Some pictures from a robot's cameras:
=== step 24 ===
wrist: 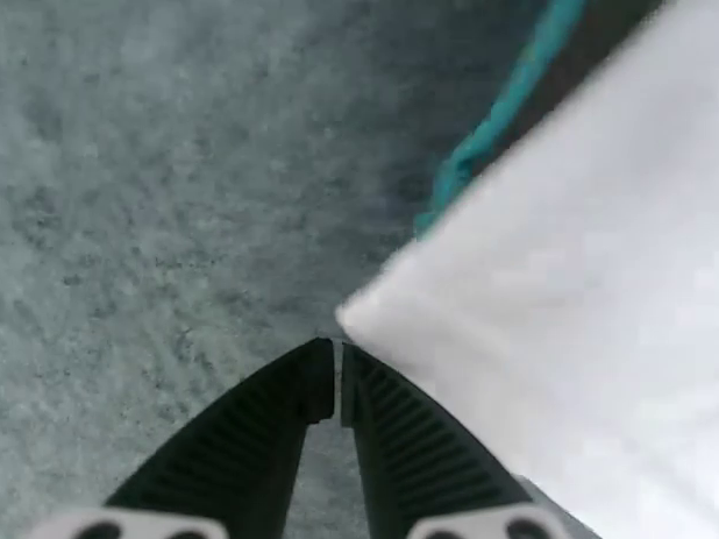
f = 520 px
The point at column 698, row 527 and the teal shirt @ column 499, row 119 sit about 4.8 in from each other.
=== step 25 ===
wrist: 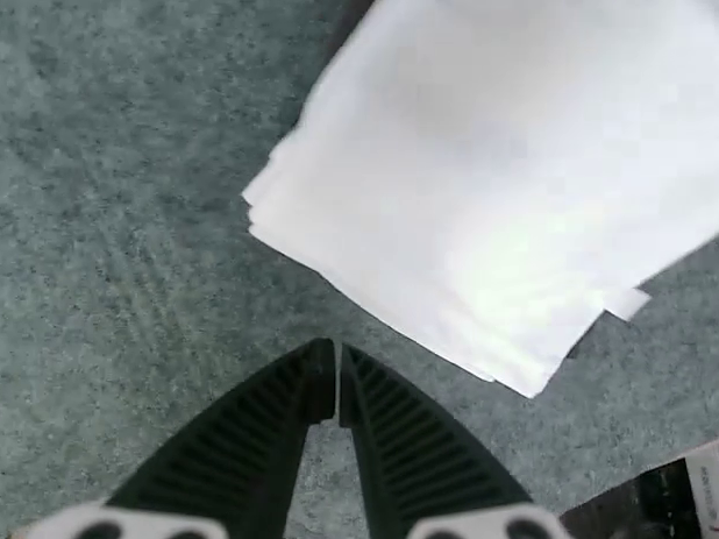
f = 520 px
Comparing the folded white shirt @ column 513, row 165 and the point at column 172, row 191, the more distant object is the point at column 172, row 191.
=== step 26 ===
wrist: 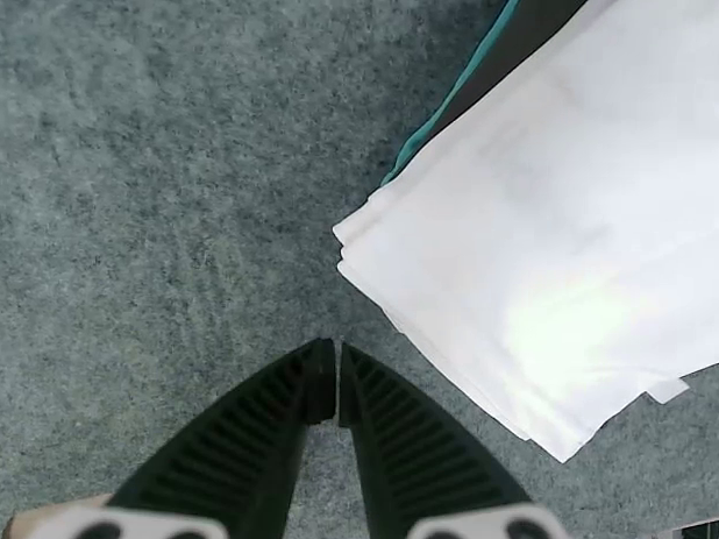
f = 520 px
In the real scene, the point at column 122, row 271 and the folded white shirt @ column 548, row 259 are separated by 7.3 in, point to point.
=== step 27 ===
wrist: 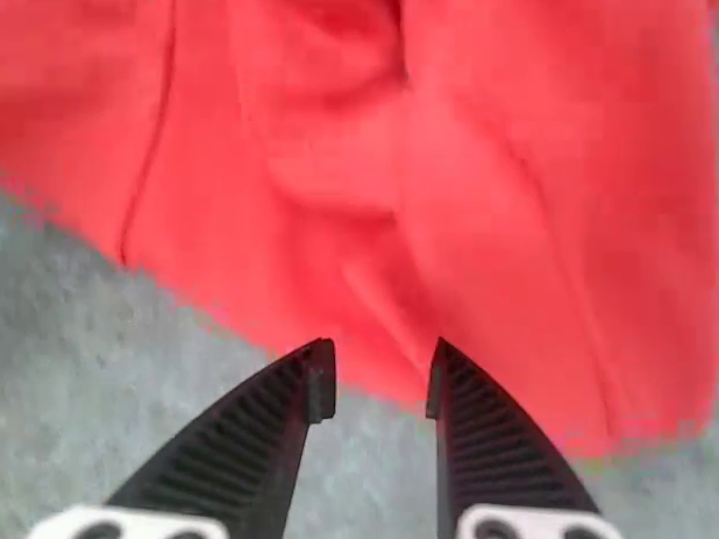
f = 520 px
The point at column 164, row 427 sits 8.4 in from the camera.
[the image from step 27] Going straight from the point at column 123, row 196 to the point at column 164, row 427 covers 3.9 in.
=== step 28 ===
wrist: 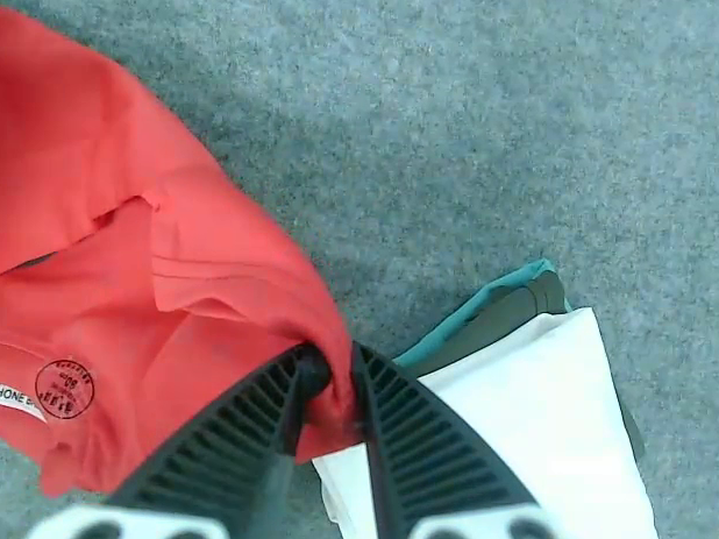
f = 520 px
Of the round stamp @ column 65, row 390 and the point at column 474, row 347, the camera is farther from the point at column 474, row 347.
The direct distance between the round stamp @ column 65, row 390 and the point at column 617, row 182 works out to 13.3 in.
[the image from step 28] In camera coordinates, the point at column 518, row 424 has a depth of 10.7 in.
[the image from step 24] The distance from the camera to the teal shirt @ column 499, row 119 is 5.2 in.
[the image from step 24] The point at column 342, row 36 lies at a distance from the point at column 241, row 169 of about 1.8 in.
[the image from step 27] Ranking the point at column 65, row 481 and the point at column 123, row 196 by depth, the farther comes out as the point at column 65, row 481.
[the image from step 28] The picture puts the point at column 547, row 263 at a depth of 12.1 in.
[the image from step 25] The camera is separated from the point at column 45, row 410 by 10.1 in.
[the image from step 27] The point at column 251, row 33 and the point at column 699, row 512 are 10.2 in apart.
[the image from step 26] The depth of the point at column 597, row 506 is 11.4 in.
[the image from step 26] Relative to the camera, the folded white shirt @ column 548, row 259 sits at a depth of 7.9 in.
